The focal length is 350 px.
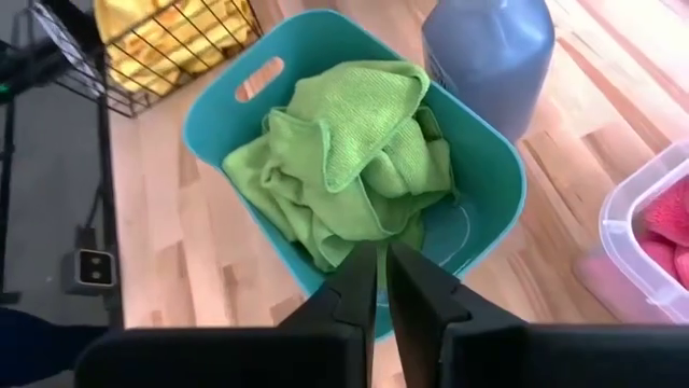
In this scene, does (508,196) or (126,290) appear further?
(126,290)

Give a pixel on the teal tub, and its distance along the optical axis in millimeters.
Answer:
(215,102), 341 millimeters

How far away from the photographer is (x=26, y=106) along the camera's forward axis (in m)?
2.133

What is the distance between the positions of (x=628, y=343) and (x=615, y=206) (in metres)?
0.181

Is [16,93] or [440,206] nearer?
[440,206]

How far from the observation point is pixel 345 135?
263mm

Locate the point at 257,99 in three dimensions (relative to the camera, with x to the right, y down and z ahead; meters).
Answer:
(-0.098, -0.101, 0.367)

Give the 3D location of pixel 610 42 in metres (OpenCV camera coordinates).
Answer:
(0.272, -0.161, 0.363)

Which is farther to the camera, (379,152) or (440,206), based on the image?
(440,206)

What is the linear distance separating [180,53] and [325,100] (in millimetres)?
308

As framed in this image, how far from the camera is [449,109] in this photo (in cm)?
26.5

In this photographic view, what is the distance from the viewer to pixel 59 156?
1.886m

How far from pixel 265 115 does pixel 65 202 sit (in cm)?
193.2

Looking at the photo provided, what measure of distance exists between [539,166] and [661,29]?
192 mm

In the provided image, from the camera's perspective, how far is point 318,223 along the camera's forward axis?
0.301m

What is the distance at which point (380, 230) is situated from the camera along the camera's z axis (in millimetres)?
291

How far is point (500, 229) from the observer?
0.229 m

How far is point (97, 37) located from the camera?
0.586 m
